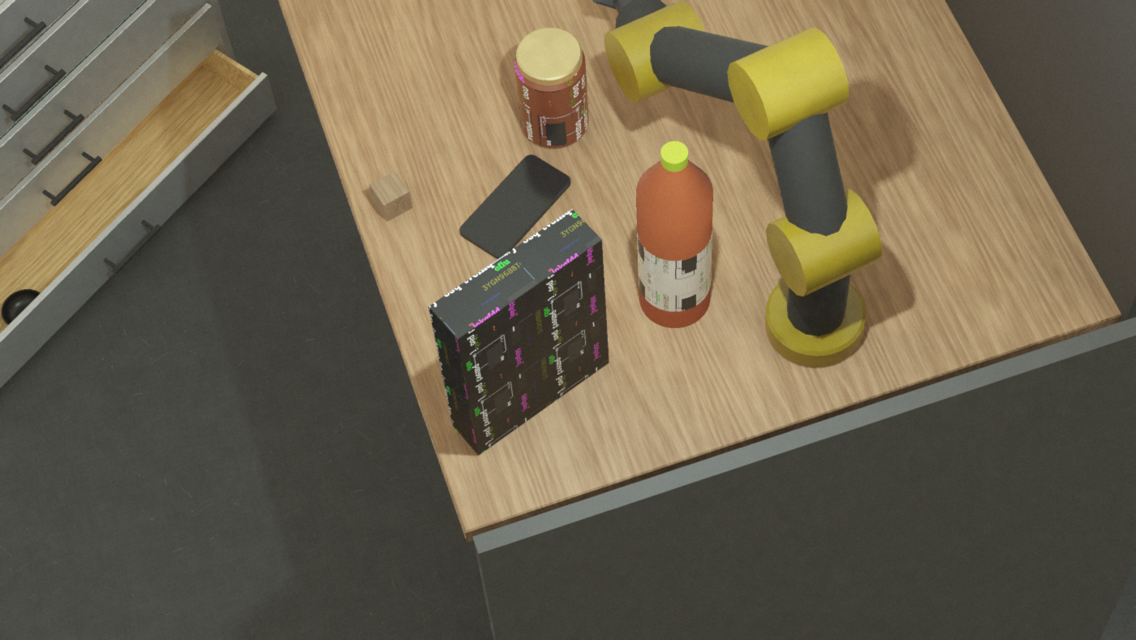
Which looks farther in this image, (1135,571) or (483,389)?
(1135,571)

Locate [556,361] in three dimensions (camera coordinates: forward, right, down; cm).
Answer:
(242.4, -1.4, 4.9)

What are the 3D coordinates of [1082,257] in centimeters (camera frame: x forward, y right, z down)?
(256.8, 63.6, -7.8)

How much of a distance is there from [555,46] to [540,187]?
18.3 centimetres

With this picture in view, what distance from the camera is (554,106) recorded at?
2603 mm

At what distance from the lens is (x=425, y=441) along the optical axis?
347.5cm

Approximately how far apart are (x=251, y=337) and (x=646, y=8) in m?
1.331

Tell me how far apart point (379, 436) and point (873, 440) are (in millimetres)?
1457

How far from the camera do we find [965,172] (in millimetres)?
2639

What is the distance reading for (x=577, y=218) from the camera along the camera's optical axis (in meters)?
2.298

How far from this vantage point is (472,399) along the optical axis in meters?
2.351

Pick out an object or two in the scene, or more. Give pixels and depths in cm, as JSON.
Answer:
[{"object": "jar", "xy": [552, 88], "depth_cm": 257.4}, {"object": "bottle", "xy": [674, 239], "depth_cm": 236.9}]

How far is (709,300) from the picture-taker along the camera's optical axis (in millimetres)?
2548

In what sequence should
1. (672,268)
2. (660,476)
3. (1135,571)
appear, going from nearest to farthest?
1. (660,476)
2. (672,268)
3. (1135,571)

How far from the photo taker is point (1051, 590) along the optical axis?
277.5 centimetres

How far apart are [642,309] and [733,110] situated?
1.060ft

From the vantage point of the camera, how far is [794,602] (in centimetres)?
249.1
